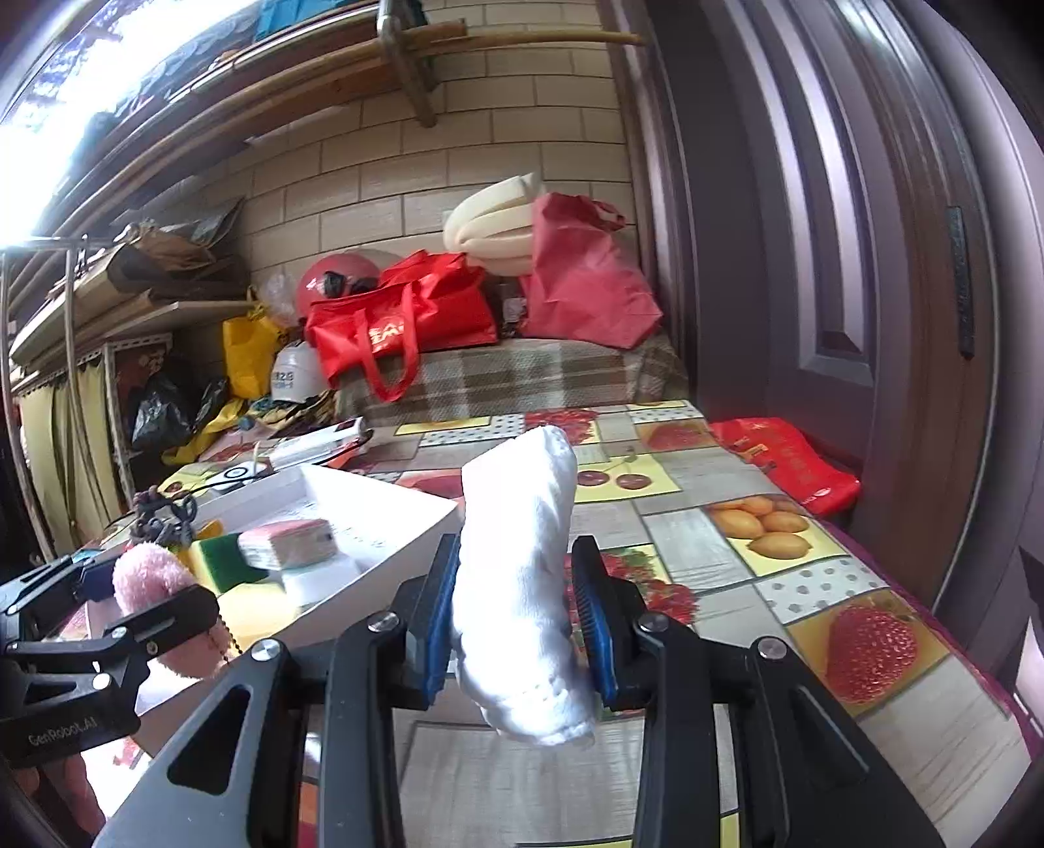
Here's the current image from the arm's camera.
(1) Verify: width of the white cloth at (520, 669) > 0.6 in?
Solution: yes
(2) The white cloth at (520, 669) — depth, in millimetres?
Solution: 76 mm
